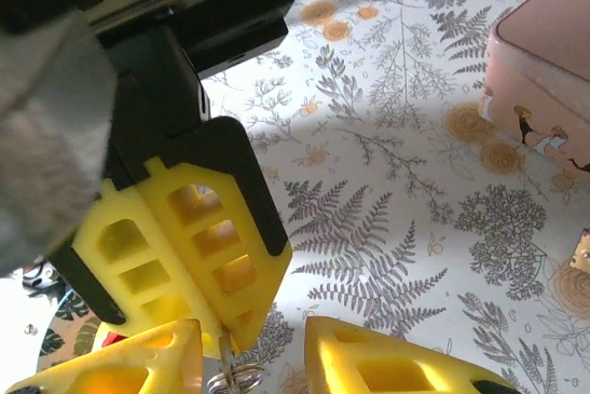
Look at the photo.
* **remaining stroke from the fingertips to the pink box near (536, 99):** 20.8 cm
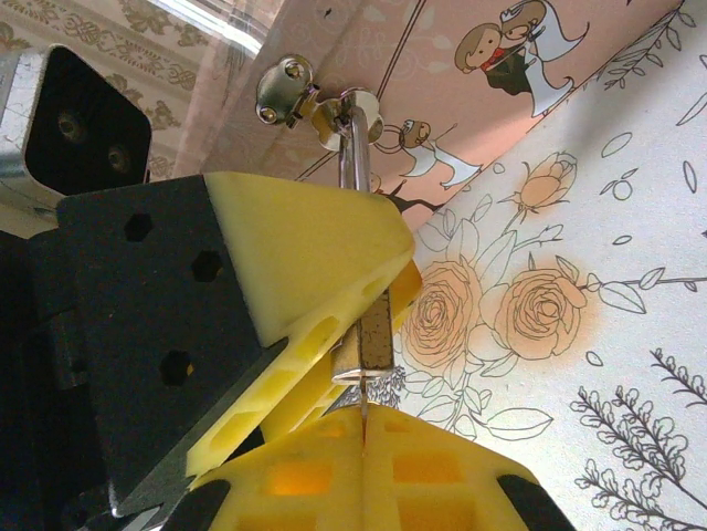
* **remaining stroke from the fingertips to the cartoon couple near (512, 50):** 6.2 cm
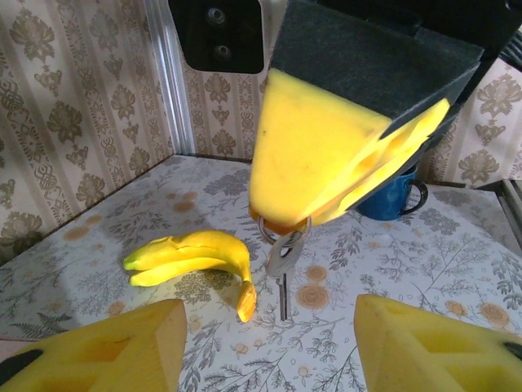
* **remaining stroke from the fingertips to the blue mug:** 37.1 cm
